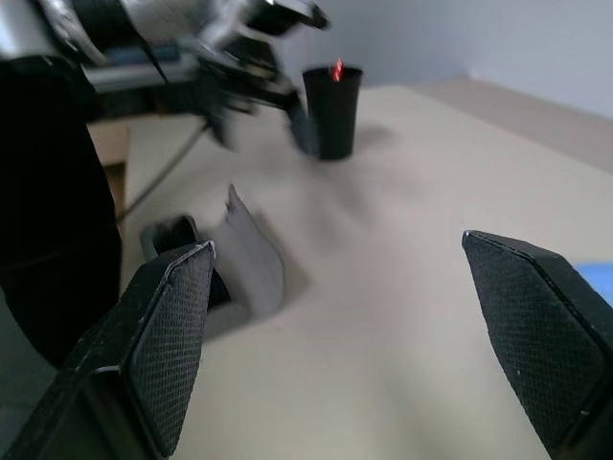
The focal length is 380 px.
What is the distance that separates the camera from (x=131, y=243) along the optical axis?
0.40 metres

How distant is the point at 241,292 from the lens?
327mm

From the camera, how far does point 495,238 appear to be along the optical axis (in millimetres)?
91

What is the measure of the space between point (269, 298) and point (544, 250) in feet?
0.86

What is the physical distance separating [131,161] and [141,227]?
21.5 centimetres

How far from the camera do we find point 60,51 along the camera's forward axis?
0.31 m

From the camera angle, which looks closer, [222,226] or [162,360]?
[162,360]

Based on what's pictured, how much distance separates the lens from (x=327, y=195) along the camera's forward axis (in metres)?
0.46

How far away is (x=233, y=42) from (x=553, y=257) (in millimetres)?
300

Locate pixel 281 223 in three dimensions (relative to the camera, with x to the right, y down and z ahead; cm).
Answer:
(-2.4, -0.5, 41.3)

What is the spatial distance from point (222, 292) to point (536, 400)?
272 millimetres

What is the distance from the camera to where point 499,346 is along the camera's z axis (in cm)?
8.4

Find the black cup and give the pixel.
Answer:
(332,110)

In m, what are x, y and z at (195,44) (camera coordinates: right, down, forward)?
(-0.085, -0.146, 0.300)

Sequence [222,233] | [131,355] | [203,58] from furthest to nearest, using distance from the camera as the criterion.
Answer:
[222,233] > [203,58] > [131,355]

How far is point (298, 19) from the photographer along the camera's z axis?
0.34m

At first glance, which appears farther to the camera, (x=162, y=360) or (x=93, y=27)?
(x=93, y=27)

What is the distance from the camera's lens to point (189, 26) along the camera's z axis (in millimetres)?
309
